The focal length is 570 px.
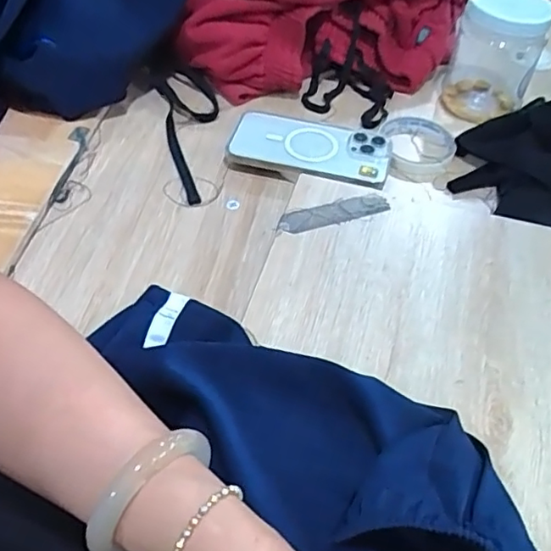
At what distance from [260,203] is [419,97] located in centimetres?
26.8

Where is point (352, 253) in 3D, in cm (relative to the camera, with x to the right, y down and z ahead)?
(6.4, -1.7, 46.6)

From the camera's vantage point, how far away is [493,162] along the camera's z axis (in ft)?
1.96

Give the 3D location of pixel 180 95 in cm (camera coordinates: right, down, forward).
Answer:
(-10.6, -20.4, 67.2)

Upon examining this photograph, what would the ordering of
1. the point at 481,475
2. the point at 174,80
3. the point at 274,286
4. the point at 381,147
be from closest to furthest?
the point at 481,475 < the point at 274,286 < the point at 381,147 < the point at 174,80

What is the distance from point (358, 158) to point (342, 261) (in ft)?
0.53

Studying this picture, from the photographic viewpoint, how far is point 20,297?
317 mm

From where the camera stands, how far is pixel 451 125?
645 mm

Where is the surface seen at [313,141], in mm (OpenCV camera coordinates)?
(41, -139, 600)

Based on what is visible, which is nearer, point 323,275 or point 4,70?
point 323,275

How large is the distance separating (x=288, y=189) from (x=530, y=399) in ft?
1.01

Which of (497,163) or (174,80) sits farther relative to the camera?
(174,80)

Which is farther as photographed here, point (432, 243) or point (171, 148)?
point (171, 148)

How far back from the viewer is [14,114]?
619mm

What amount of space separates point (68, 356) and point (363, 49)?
53.2 cm

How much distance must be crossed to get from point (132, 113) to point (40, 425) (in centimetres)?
44.7

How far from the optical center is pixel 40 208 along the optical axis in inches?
21.27

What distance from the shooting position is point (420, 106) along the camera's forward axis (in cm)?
67.4

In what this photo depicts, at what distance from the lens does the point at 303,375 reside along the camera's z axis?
0.37m

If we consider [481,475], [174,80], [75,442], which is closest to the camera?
[75,442]

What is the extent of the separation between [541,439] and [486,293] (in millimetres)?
122

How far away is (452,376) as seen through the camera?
39.3 centimetres

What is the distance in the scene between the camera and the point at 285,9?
0.65 meters
